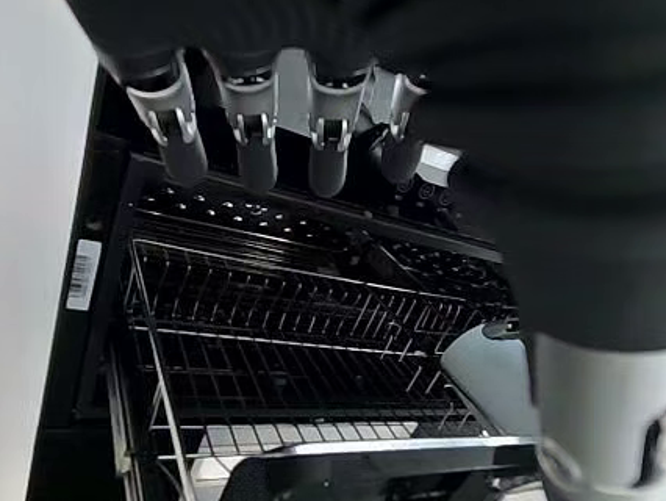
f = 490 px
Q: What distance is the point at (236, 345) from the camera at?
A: ~500 mm
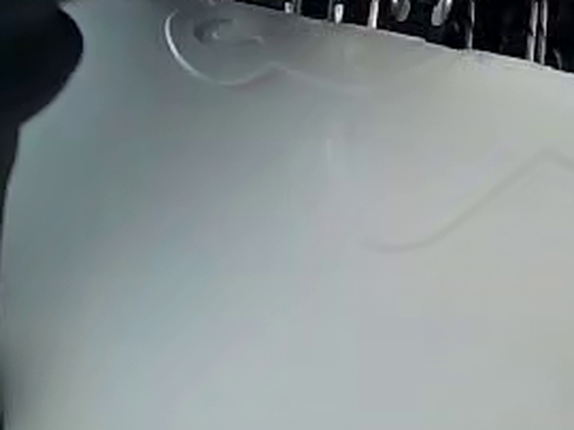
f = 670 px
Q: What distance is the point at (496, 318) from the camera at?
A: ~100 mm
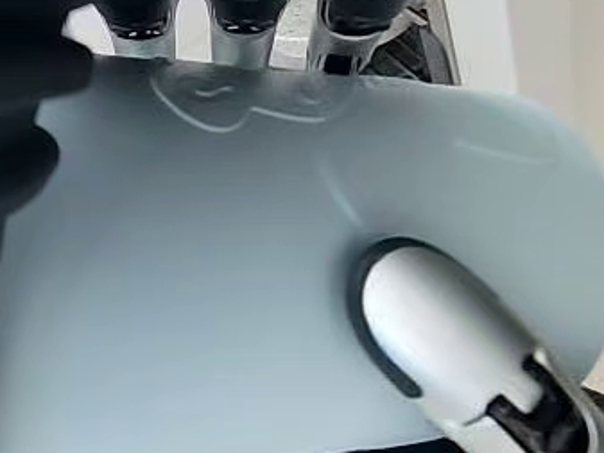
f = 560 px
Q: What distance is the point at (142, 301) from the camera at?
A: ~86 mm
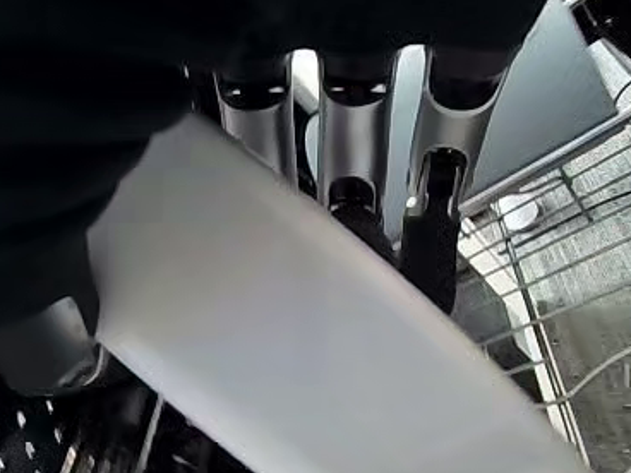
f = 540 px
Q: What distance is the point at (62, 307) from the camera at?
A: ~77 mm
